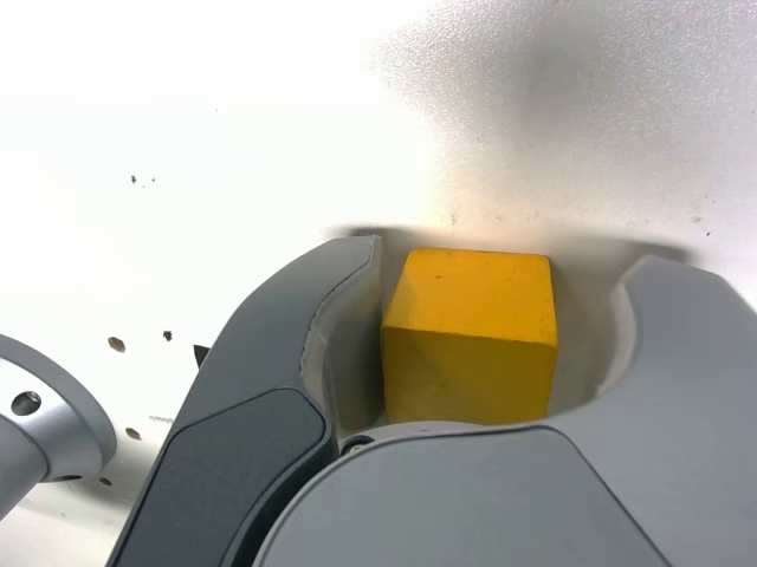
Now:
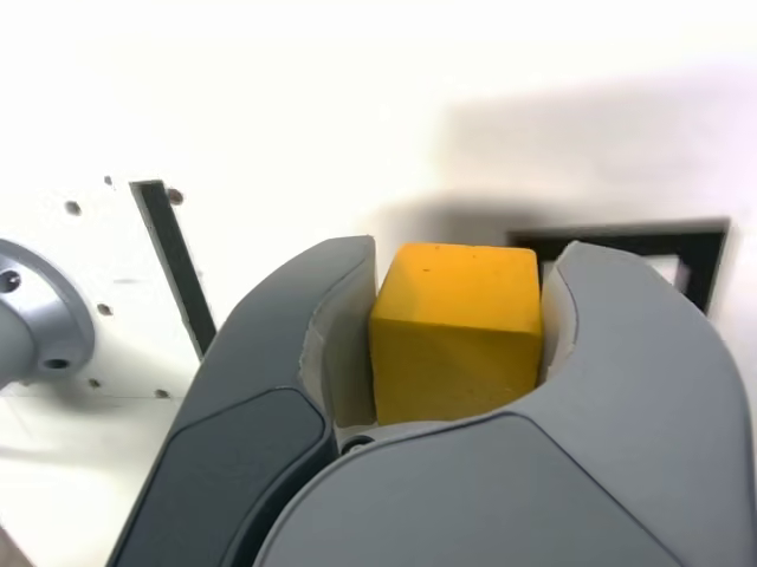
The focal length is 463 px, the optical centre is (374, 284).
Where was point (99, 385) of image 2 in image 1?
[112, 484]
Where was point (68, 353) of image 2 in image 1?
[83, 468]
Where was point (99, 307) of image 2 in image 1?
[128, 430]
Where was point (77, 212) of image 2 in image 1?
[120, 348]
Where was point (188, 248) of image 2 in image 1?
hidden
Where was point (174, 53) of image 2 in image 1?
[290, 246]
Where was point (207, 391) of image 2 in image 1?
on the gripper
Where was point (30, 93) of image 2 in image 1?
[86, 228]
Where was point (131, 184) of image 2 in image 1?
[195, 347]
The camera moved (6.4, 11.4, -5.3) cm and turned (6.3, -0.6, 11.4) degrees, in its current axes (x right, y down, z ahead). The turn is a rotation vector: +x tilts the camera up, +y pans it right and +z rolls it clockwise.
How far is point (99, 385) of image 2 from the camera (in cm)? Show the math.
In image 1: (112, 484)
Lens distortion: small
Corrected for the turn = (112, 484) rotated by (-6.3, 0.6, -11.4) degrees = (155, 598)
Shift in y = 598 - 385 = 213 px
Pixels from centre = 598 - 284 = 314 px
Depth = (focal length * move down - pixels from centre * move ahead) / shift = (463 * 11.4 - 314 * (-5.3)) / 213 = (5278.2 - (-1664.2)) / 213 = 6942.4 / 213 = 32.6 cm
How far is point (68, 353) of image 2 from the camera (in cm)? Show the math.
In image 1: (83, 468)
Lens distortion: small
Corrected for the turn = (83, 468) rotated by (-6.3, 0.6, -11.4) degrees = (122, 586)
Shift in y = 586 - 353 = 233 px
Pixels from centre = 586 - 284 = 302 px
Depth = (focal length * move down - pixels from centre * move ahead) / shift = (463 * 11.4 - 302 * (-5.3)) / 233 = (5278.2 - (-1600.6)) / 233 = 6878.8 / 233 = 29.5 cm
